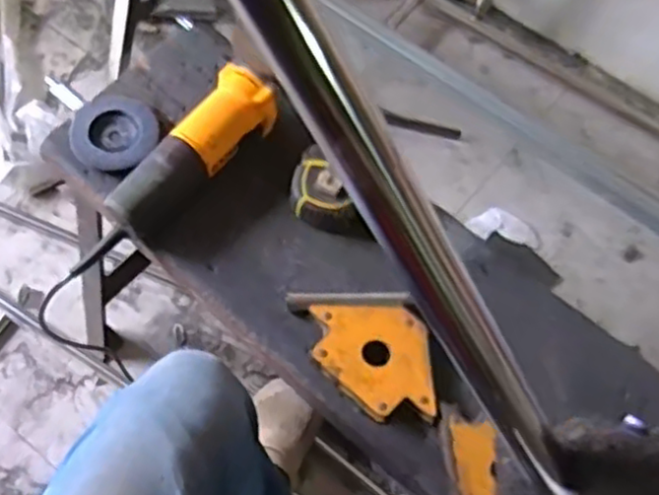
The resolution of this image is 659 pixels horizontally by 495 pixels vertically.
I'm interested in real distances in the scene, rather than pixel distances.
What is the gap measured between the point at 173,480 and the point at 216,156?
35.7 centimetres

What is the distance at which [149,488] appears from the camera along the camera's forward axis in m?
0.460

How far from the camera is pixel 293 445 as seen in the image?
931mm

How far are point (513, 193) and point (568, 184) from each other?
9.9 cm

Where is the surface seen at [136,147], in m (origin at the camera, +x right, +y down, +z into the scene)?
(-0.215, -0.107, 0.756)

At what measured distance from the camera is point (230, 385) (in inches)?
20.88

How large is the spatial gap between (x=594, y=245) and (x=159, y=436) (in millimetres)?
954

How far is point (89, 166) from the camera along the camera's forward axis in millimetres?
732

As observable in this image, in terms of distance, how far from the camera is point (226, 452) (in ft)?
1.695

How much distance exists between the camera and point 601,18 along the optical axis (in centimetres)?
140.5

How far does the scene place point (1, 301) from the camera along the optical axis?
104.4 cm

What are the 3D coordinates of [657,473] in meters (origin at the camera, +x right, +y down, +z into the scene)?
(0.120, 0.087, 0.279)

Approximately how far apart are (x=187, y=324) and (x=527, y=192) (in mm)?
623

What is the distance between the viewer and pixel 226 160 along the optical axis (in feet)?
2.377

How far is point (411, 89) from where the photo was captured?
131.9 cm

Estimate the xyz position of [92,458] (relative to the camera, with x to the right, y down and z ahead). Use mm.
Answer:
(-176, 155, 474)
